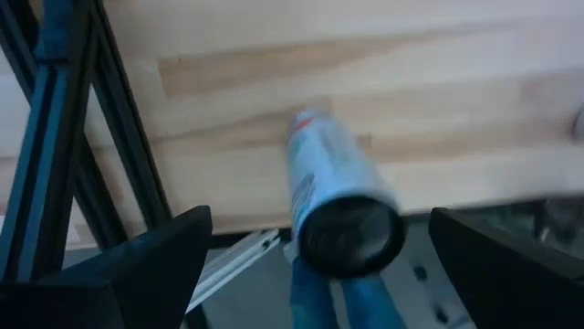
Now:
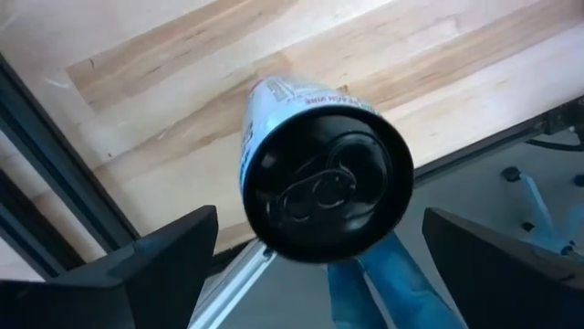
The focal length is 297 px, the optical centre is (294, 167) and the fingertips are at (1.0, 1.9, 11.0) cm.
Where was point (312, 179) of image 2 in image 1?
[341, 232]
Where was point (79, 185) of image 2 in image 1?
[136, 148]
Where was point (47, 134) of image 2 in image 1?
[126, 104]
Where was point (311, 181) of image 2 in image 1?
[340, 233]
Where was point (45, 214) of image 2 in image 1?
[98, 163]
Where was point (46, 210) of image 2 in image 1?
[101, 161]
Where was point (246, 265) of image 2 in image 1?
[247, 251]
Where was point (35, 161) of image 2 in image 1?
[111, 123]
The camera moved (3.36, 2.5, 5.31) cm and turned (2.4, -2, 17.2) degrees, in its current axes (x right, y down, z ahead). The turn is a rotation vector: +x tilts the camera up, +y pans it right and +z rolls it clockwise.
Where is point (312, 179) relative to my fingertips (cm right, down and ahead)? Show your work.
Same point in image 1: (341, 232)
Lens distortion: small
With the camera's turn undone = (341, 232) rotated by (-2.4, 2, -17.2) degrees = (371, 227)
Shift in x = 371 - 312 = 59 px
Pixels from centre = 371 - 294 = 77 px
Depth = (focal length · move right - pixels from centre · move ahead) / shift = (297 · 3.36 - 77 · 5.31) / 59 = (997.92 - 408.87) / 59 = 589.05 / 59 = 10.0 cm
Right of the camera = (x - centre x) · depth / focal length = (312 - 294) · 10.0 / 297 = 0.6 cm
Down from the camera = (y - centre y) · depth / focal length = (179 - 167) · 10.0 / 297 = 0.4 cm
From the fingertips = (right, down, depth) - fingertips = (0.6, 0.4, 10.0) - (1.0, 1.9, 11.0) = (-0.4, -1.5, -1.0) cm
Would the fingertips close on that exact spot? maybe
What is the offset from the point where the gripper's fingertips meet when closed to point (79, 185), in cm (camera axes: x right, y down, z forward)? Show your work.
Same point in image 1: (136, 148)
Lens distortion: small
With the camera's turn undone = (136, 148) rotated by (-2.4, 2, -17.2) degrees = (152, 206)
Shift in x = 152 - 79 = 73 px
Pixels from centre = 152 - 294 = -142 px
Depth = (focal length · move right - pixels from centre · move ahead) / shift = (297 · 3.36 - (-142) · 5.31) / 73 = (997.92 - (-754.02)) / 73 = 1751.94 / 73 = 24.0 cm
Right of the camera ≈ -17.6 cm
Down from the camera ≈ 1.5 cm
From the fingertips = (right, down, depth) - fingertips = (-17.6, 1.5, 24.0) - (1.0, 1.9, 11.0) = (-18.6, -0.4, 13.0) cm
Would the fingertips close on that exact spot? no
